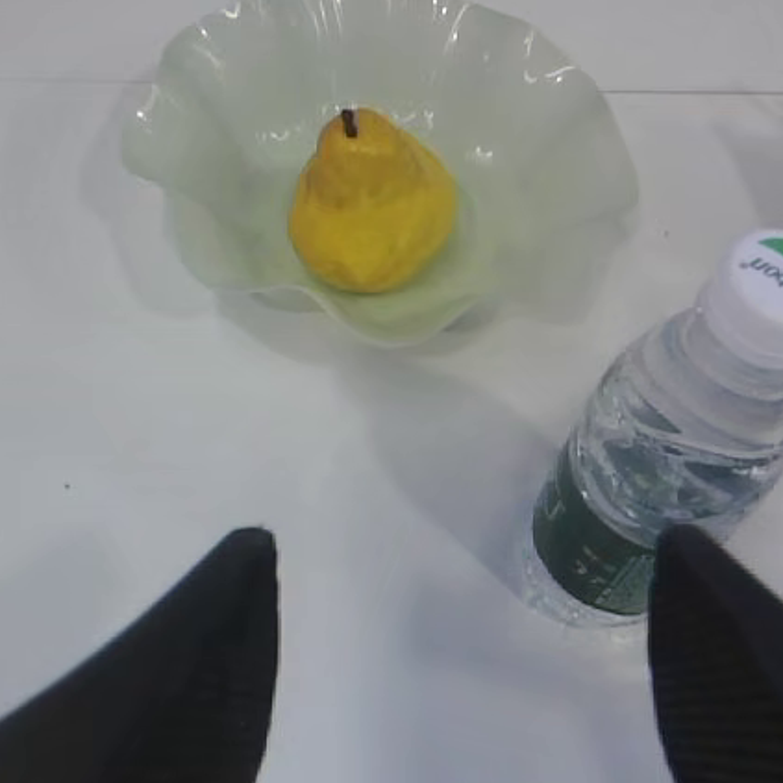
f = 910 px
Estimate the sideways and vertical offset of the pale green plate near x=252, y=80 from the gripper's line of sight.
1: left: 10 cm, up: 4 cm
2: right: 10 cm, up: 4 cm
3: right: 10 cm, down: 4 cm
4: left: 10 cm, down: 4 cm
1
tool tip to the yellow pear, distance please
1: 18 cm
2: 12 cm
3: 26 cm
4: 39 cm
3
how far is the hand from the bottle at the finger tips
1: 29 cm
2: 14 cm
2
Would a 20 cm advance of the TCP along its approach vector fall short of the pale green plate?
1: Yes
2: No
1
